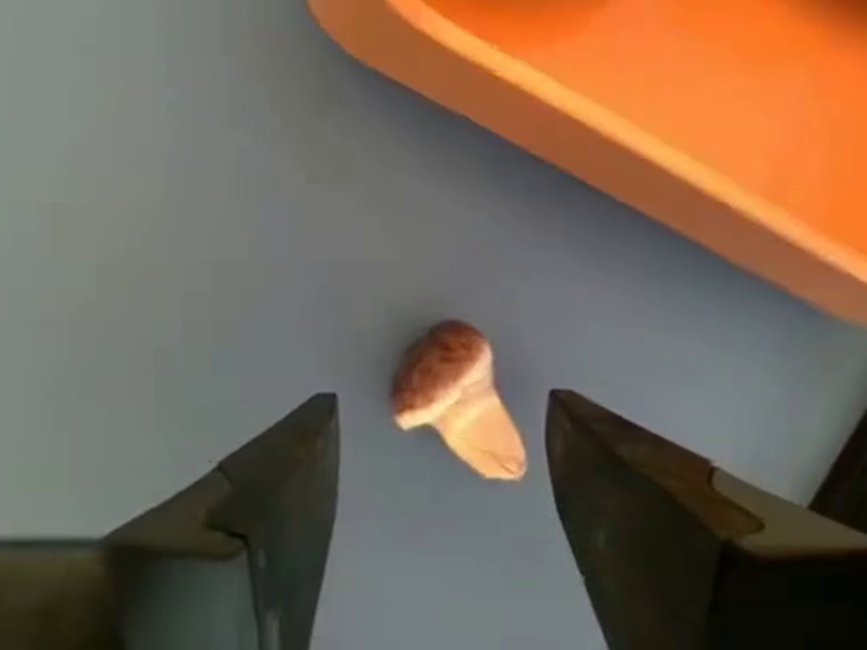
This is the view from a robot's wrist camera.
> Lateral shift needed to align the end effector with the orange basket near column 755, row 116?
To be in line with the orange basket near column 755, row 116, the fingertips should slide 0.080 m to the right.
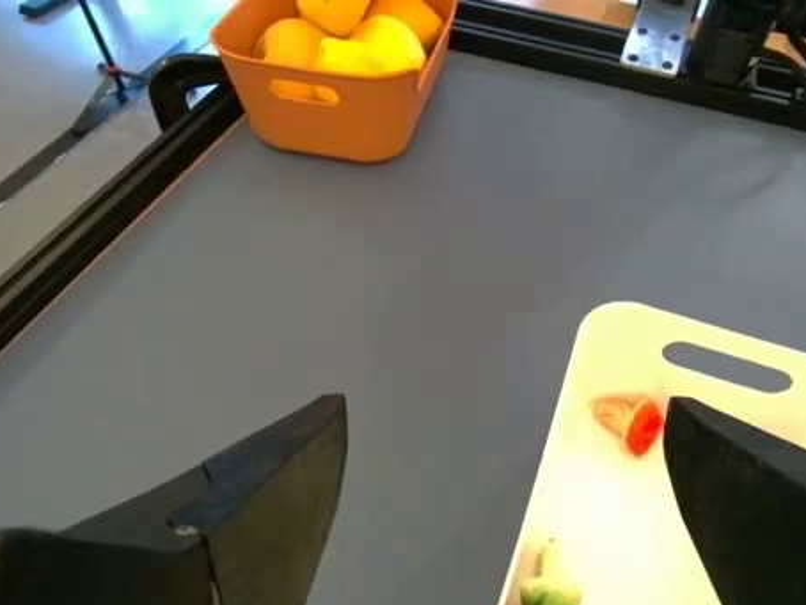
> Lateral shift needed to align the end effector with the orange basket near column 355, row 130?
To be in line with the orange basket near column 355, row 130, the fingertips should slide 0.081 m to the left.
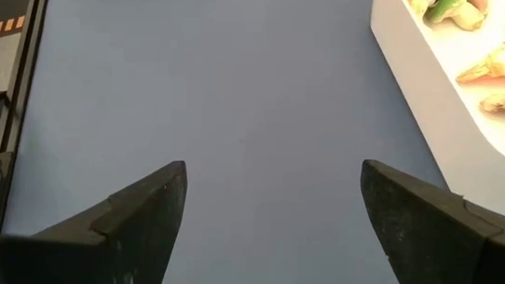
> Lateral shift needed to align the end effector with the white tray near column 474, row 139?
To be in line with the white tray near column 474, row 139, the fingertips should slide 0.092 m to the right.
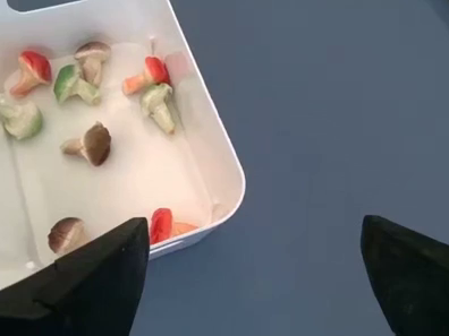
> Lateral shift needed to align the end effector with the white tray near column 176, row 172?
To be in line with the white tray near column 176, row 172, the fingertips should slide 0.042 m to the left.
